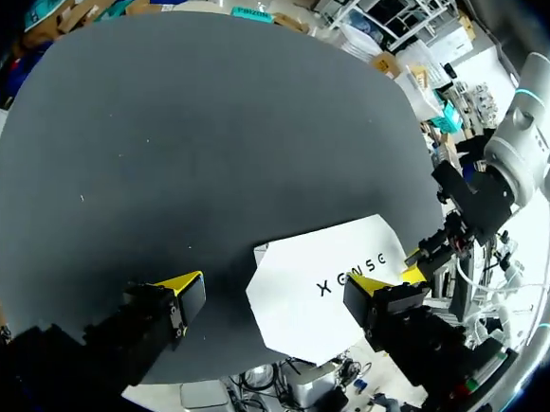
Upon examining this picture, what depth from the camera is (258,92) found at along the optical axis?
0.924ft

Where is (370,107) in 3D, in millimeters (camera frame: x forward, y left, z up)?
(410, -235, 243)

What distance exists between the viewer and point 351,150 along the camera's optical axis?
0.34 metres

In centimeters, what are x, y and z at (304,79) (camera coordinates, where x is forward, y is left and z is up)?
(33.4, -5.8, 25.0)

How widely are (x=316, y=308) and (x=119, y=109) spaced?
0.36 meters

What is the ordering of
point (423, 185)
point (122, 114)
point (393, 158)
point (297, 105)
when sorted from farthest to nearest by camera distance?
1. point (423, 185)
2. point (393, 158)
3. point (297, 105)
4. point (122, 114)

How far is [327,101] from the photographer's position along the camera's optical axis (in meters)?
0.34

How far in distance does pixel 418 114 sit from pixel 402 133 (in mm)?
893

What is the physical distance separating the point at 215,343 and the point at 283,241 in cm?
15.4

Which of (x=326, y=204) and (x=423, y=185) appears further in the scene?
(x=423, y=185)

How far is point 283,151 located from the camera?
278 millimetres

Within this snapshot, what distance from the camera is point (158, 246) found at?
19.2cm

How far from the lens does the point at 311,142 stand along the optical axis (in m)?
0.30

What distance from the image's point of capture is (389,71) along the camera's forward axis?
132.4 cm

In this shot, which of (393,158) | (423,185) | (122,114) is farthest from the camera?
(423,185)

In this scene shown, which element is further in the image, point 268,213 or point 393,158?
point 393,158

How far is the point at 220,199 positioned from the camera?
0.756 feet

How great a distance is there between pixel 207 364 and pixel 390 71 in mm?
2174

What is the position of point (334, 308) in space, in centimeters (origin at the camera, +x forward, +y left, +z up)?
(20.5, -6.9, -12.0)

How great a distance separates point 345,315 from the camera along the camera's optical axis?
206 millimetres

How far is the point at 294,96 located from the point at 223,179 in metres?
0.20

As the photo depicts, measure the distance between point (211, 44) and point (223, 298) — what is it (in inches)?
16.14

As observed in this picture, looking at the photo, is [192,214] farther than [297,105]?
No
